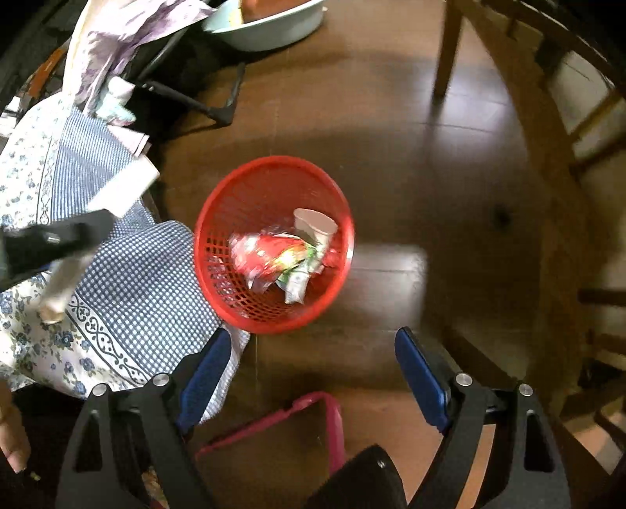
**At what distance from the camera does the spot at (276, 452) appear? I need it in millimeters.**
454 mm.

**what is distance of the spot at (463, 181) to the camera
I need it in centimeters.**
37.1 cm.

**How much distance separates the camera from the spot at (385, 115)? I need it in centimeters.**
41.2 cm.

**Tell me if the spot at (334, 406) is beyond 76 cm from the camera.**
No.

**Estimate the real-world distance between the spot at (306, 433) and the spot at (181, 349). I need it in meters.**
0.360 m.

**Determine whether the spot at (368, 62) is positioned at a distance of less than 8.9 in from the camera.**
No.

